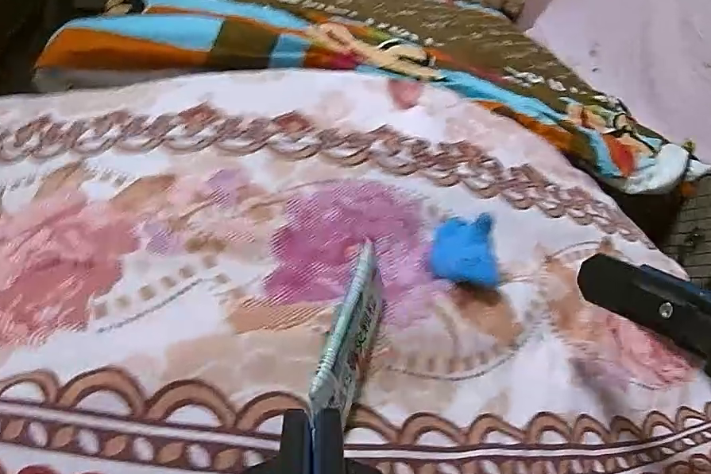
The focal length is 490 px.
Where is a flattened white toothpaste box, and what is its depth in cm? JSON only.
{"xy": [350, 331], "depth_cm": 14.6}
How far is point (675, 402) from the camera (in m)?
0.182
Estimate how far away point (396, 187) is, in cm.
21.9
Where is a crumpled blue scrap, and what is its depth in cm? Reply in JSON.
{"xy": [466, 255], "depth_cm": 19.0}
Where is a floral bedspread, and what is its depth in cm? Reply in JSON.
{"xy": [129, 307], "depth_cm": 15.2}
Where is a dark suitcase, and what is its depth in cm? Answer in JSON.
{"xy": [708, 227], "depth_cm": 72.0}
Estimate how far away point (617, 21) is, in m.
1.198
